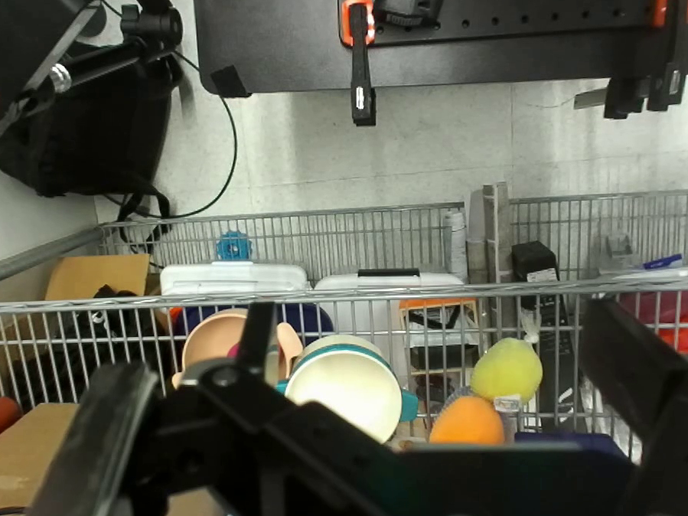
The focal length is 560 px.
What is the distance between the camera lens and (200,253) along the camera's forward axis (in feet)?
4.48

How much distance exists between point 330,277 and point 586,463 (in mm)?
1013

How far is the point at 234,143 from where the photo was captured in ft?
4.34

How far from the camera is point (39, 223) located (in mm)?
1153

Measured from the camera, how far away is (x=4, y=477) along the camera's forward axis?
564 mm

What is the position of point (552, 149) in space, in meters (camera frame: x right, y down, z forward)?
(0.458, -0.239, 1.251)

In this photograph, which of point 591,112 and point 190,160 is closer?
point 591,112

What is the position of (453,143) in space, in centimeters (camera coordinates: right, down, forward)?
(24.4, -25.7, 126.7)

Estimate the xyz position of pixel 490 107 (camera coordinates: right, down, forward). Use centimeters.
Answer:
(32.2, -33.1, 124.4)

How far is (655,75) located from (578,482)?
0.51 meters

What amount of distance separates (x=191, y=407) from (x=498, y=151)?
48.67 inches

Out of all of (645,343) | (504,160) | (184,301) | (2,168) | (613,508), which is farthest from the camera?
(504,160)

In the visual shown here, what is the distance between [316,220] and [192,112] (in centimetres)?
39.0

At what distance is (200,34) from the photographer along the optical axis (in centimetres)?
55.0

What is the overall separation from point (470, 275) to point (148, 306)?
0.69m

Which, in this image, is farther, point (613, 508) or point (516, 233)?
point (516, 233)

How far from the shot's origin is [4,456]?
0.60m

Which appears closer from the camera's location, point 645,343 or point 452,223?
point 645,343

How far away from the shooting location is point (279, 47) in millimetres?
541

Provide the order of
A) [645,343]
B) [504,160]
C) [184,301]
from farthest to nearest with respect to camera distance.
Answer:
[504,160] > [184,301] > [645,343]

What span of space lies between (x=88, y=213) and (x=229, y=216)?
342 mm

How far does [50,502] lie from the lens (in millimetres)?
82

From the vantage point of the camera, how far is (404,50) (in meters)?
0.53
